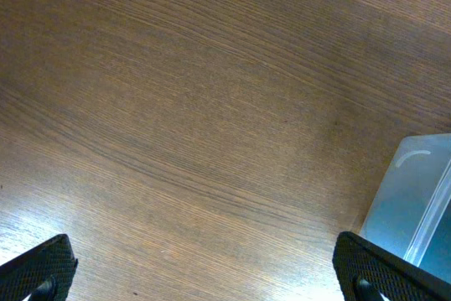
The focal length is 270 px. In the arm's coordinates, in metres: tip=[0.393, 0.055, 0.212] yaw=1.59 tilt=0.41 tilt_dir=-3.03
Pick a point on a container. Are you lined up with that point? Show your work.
Container: pixel (419, 221)
Going straight down, the gripper lands at: (213, 172)
Error right in the image: about 0.162 m
Error up in the image: about -0.023 m
Image right, in the arm's axes = (cos(yaw), sin(yaw)) = (cos(1.59), sin(1.59)) = (-0.019, 1.000)
Image up, in the arm's axes = (-sin(yaw), cos(yaw)) = (-1.000, -0.019)
Move = error right * image right + error up * image up = 0.162 * (-0.019, 1.000) + (-0.023) * (-1.000, -0.019) = (0.020, 0.162) m
New position = tip + move = (0.393, 0.055) + (0.020, 0.162) = (0.413, 0.217) m
Length of the move = sqrt(0.020^2 + 0.162^2) = 0.163 m
Lined up (within 0.02 m)? 0.163 >= 0.02, so no
